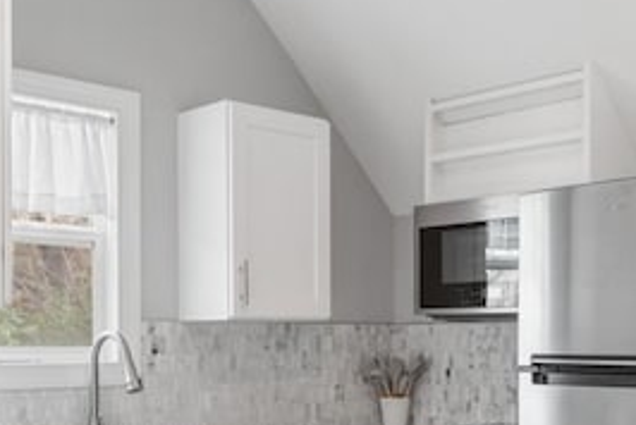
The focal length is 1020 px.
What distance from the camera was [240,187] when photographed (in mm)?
3793

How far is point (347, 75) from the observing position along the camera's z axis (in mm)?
4214

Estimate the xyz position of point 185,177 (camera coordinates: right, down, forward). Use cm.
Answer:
(-49, -12, 397)

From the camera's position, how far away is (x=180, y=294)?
395 centimetres

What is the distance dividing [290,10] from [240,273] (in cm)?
112

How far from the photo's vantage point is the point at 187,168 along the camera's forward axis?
13.0 feet

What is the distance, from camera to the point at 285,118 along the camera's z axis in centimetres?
397

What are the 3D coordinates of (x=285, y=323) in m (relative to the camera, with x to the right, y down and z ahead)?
(-0.13, 0.46, 4.25)

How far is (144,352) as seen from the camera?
3.83m

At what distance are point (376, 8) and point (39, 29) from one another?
1.18 metres

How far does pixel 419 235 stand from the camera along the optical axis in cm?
380

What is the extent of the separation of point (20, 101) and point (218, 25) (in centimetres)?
91

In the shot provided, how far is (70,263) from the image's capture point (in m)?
3.79

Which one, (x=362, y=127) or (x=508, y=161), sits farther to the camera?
(x=362, y=127)

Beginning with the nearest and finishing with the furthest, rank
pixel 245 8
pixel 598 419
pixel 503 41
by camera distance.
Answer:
pixel 598 419 < pixel 503 41 < pixel 245 8

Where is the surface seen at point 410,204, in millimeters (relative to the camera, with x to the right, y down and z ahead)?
(412, -36, 4555)

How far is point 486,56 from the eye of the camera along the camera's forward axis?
3.69 meters

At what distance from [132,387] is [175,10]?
1.55 meters

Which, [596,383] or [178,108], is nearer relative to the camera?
[596,383]

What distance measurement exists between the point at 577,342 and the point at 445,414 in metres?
1.60

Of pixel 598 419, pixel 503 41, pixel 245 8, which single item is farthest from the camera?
pixel 245 8

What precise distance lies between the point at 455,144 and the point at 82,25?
1413 millimetres
